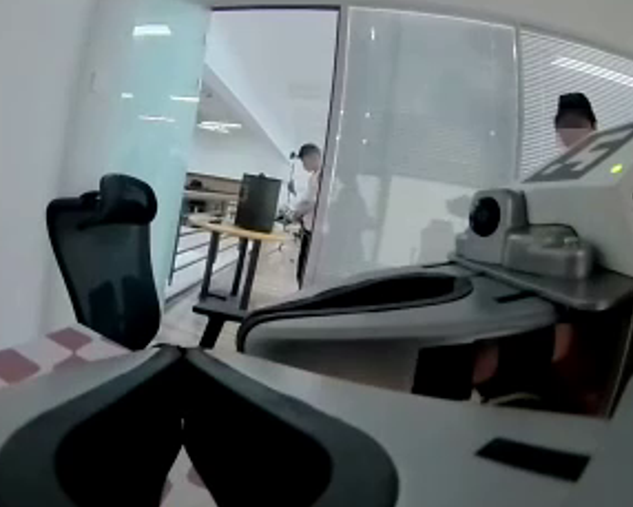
**Question:** Checking: how far is the spot at pixel (x=253, y=280) from the spot at pixel (x=45, y=21), in m? Digits only.
**Answer:** 2.77

**Question:** What distance is the black office chair at (x=109, y=264) from the camera at, in m? Digits only.
**Answer:** 0.93

**Question:** I want to know how far the spot at pixel (x=264, y=83) is from the camera. Use m. Digits only.
**Answer:** 2.18

**Question:** Report the point-to-point distance between the black office chair at (x=109, y=264) and the spot at pixel (x=218, y=36). Use m. Digits only.
**Answer:** 1.93

